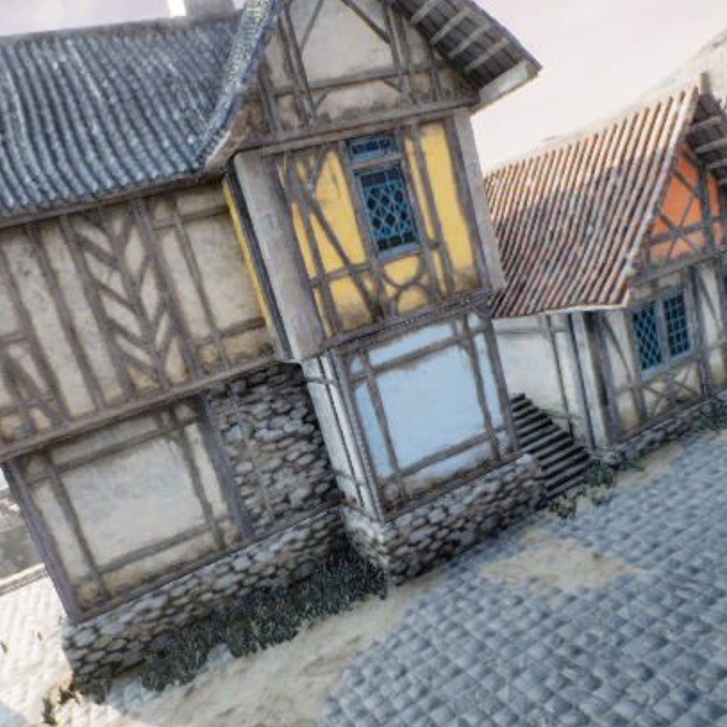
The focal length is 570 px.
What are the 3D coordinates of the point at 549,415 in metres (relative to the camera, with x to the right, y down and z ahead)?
(3.87, 1.14, 12.25)

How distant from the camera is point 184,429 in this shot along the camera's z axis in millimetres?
9250

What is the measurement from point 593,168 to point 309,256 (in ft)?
20.2

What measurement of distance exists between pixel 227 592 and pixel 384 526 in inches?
117

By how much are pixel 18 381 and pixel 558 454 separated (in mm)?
9610

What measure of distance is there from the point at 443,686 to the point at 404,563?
2.53m

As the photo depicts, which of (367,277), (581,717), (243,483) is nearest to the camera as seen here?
(581,717)

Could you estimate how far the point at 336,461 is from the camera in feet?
33.6

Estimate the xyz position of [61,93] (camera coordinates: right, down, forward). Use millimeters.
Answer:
(-4685, -4125, 8963)

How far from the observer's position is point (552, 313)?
448 inches

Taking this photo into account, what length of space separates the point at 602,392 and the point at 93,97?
10137 mm

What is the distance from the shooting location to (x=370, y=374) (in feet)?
29.7

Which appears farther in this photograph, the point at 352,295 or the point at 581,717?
the point at 352,295

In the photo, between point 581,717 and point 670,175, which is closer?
point 581,717

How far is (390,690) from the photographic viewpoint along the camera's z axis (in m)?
6.84

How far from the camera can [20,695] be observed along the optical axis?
8662 mm

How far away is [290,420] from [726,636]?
6833 millimetres

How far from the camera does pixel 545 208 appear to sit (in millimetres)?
12245

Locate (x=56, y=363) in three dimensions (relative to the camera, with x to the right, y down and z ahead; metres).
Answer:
(-4.36, 0.02, 7.85)

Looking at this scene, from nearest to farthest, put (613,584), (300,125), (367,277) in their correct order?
(613,584) → (300,125) → (367,277)

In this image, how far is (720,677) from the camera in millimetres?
5933

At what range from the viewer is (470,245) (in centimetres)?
1001

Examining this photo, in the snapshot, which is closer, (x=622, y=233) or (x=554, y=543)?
(x=554, y=543)
